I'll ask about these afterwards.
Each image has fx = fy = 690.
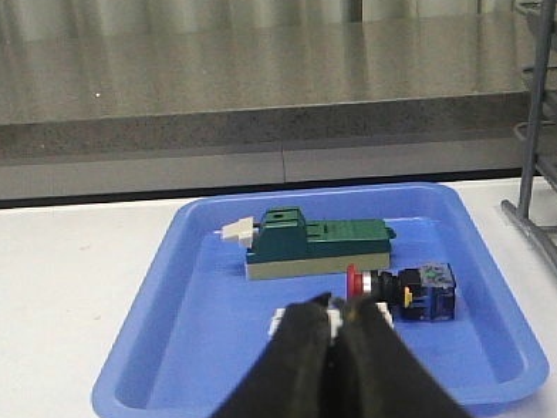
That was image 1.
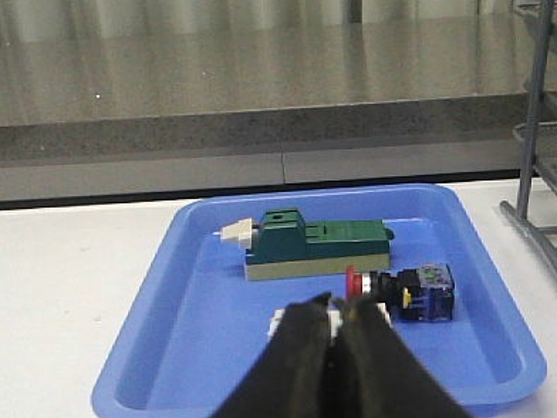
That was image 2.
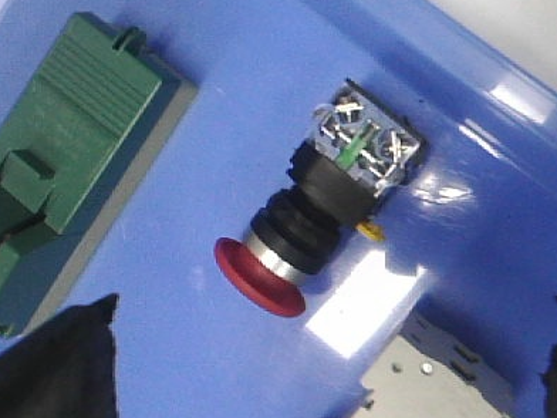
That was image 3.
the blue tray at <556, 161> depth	8.4 inches
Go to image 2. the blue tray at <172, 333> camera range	20.3 inches
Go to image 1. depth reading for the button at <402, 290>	19.3 inches
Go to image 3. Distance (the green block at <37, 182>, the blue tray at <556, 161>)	7.0 inches
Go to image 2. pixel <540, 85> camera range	21.3 inches
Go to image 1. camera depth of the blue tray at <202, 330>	20.3 inches
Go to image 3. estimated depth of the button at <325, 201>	9.0 inches
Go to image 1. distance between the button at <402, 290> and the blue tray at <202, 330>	5.8 inches
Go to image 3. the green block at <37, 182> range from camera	10.1 inches
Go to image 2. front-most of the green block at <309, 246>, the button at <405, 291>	The button
